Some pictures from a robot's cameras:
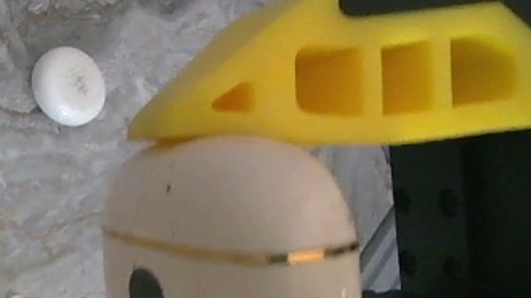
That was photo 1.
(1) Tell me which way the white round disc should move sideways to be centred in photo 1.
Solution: right
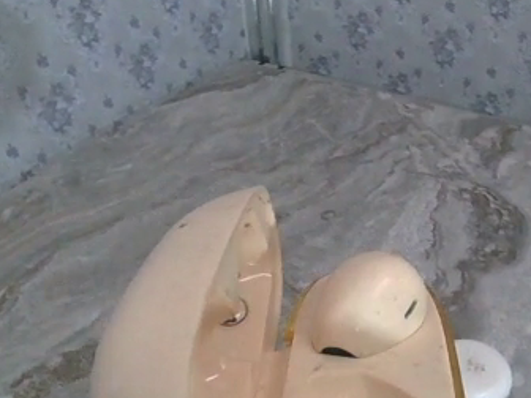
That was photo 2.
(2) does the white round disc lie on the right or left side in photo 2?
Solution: right
